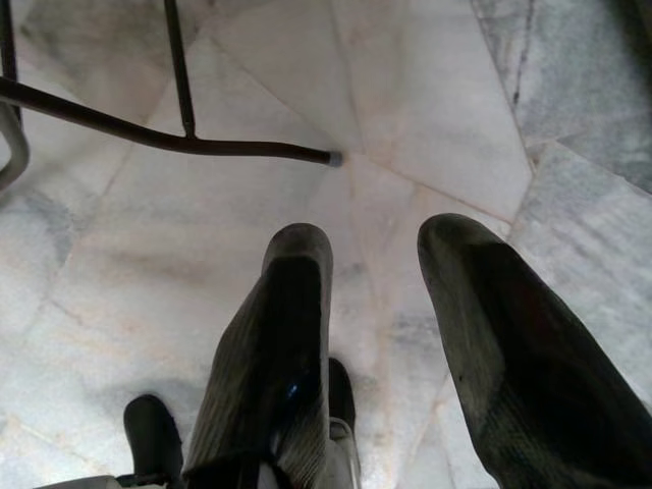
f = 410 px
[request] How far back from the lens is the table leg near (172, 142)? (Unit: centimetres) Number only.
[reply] 52.0
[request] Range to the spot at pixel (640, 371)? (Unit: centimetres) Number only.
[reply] 61.4
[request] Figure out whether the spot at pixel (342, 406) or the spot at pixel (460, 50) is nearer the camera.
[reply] spot at pixel (342, 406)
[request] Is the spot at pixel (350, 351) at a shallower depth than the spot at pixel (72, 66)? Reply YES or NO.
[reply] YES
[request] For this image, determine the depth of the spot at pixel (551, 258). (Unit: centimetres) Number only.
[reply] 64.2
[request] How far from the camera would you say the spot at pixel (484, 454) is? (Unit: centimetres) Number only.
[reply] 7.3
